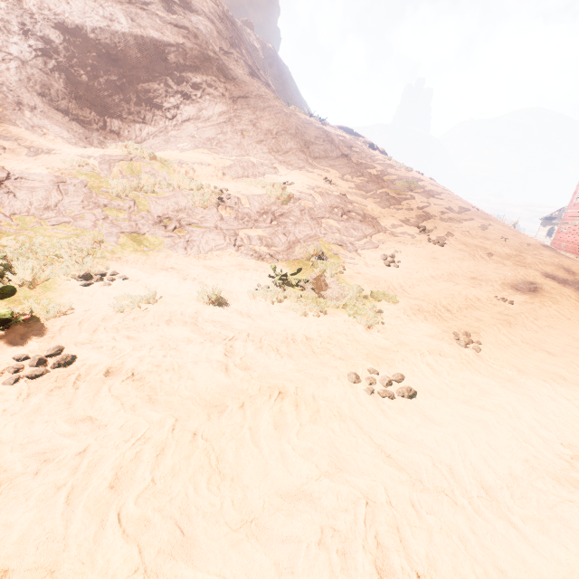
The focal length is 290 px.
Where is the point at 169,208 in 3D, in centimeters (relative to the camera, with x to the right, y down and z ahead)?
(-345, -233, 834)

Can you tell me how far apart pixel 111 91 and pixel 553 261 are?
19.7m

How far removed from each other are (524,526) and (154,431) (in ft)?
10.6

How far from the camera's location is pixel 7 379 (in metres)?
2.92

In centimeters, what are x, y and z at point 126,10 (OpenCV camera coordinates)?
(-810, -1384, 1436)

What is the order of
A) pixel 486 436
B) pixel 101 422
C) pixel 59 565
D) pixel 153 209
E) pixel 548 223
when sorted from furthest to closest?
pixel 548 223 > pixel 153 209 > pixel 486 436 > pixel 101 422 > pixel 59 565

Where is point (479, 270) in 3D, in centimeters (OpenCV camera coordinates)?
(618, -60, 939)

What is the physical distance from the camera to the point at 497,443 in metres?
3.21

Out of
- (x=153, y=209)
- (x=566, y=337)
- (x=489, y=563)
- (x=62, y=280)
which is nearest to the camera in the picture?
(x=489, y=563)

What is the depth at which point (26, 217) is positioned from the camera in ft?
21.5

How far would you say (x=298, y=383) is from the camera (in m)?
3.65

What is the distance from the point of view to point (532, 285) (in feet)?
28.7

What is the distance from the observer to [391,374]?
4.23 m

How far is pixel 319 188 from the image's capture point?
11.6 meters

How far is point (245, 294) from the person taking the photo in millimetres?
6250

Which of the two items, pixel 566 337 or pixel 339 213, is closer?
pixel 566 337

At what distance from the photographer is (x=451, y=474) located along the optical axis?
8.98 feet

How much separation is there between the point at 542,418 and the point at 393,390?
1.95 m

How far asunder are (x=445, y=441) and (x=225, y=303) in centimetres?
407

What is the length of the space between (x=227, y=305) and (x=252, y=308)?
0.49 meters

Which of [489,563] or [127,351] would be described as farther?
[127,351]

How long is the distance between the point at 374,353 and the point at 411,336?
1236 mm

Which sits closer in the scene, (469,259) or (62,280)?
(62,280)
